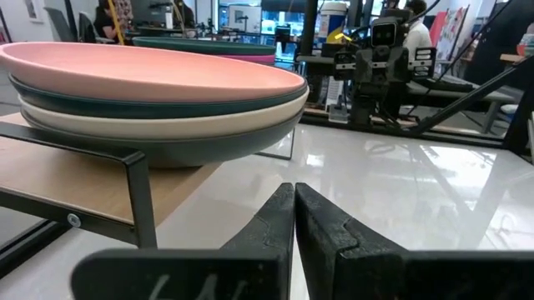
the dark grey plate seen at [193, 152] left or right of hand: left
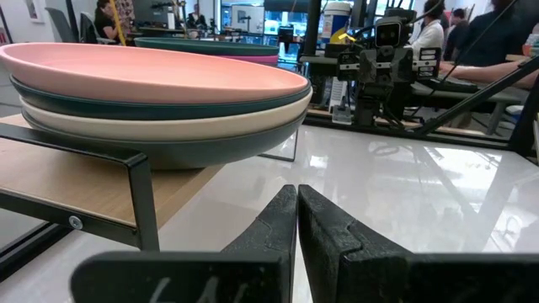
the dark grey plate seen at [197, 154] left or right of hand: left
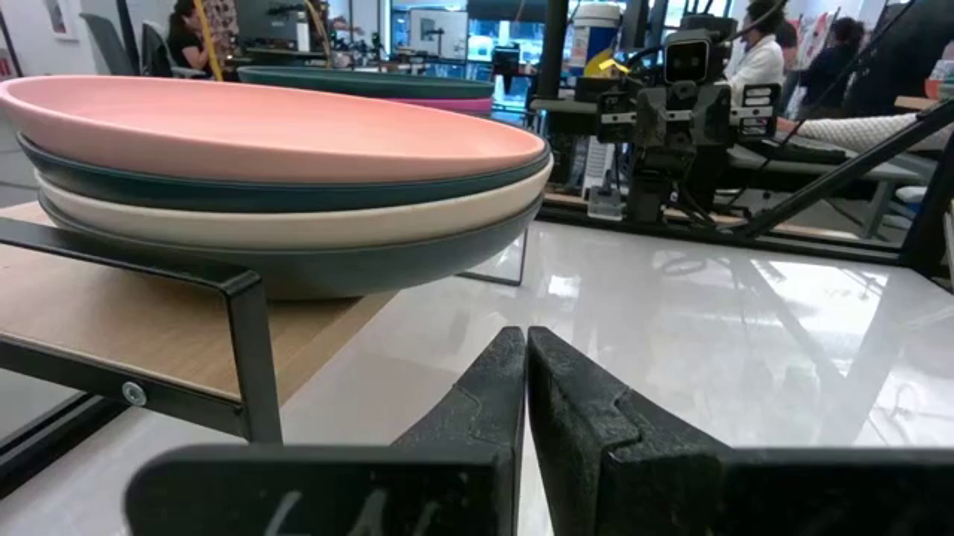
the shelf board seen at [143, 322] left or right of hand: left
